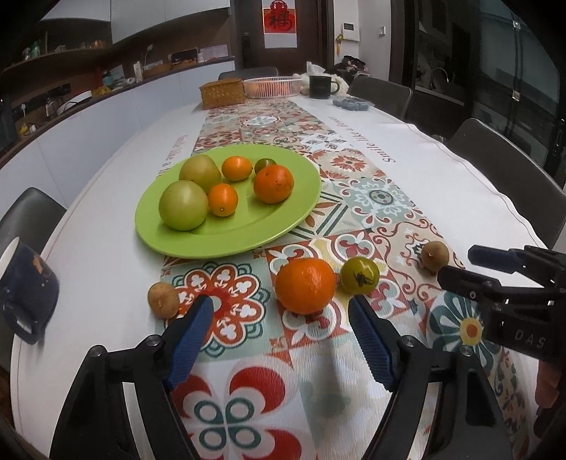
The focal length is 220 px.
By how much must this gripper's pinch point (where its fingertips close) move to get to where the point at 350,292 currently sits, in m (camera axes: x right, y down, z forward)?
(0.052, 0.003, 0.021)

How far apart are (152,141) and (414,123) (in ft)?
6.98

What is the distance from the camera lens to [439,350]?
116 millimetres

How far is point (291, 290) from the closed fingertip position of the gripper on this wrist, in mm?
8

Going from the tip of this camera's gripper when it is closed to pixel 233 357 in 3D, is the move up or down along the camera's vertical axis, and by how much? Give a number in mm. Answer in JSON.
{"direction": "down", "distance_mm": 44}

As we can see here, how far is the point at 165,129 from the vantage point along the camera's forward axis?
540 mm

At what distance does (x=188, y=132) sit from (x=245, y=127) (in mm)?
158

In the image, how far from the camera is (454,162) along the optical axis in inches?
13.31

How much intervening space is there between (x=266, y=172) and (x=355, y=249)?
11.4 cm

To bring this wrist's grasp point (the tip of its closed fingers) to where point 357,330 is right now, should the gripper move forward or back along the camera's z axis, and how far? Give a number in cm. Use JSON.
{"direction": "back", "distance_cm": 2.6}

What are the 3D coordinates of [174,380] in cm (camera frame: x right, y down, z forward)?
(-3.9, 5.1, 6.0)

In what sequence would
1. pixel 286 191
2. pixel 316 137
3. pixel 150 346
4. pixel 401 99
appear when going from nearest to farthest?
1. pixel 150 346
2. pixel 286 191
3. pixel 316 137
4. pixel 401 99

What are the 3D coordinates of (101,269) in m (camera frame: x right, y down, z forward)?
(-0.202, 0.032, 0.182)

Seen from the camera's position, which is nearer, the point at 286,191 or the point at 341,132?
the point at 286,191

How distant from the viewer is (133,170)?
34.9 cm

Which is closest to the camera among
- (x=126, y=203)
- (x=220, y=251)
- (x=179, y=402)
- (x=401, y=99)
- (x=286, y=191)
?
(x=179, y=402)

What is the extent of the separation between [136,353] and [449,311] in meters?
0.21

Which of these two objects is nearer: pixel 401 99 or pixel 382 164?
pixel 382 164

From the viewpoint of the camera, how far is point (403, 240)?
19.3 centimetres

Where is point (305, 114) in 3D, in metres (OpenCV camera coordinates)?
(0.067, -0.341, 0.514)

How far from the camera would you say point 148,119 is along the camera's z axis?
1410mm

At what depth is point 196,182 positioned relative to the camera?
0.22 metres

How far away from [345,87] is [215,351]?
3.438ft

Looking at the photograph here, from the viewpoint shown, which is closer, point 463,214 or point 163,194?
point 163,194

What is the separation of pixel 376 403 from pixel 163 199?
0.23m

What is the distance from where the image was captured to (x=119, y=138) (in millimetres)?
1083

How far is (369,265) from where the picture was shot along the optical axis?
0.14 m
